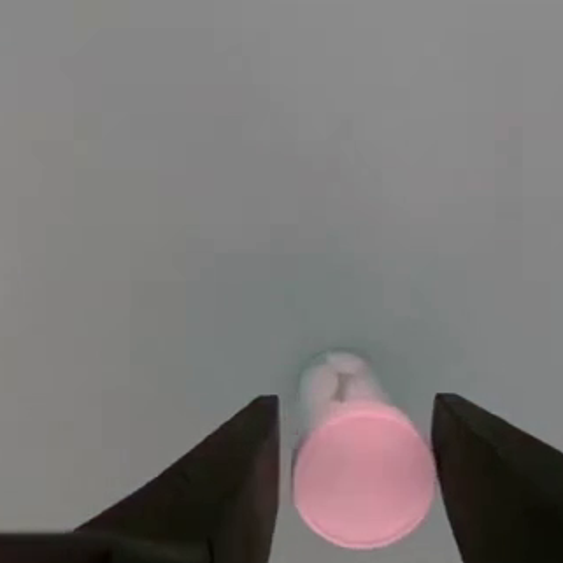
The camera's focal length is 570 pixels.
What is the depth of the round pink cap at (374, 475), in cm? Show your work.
Actual size: about 2.4 cm
Edge pixels: (293, 475), (434, 475)
Apparent size = 434 - 293 = 141 px
Depth = focal length * actual size / apparent size = 570 * 2.4 / 141 = 9.7 cm
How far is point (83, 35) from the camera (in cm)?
14.1
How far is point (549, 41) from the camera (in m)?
0.144
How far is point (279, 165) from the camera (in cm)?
14.8
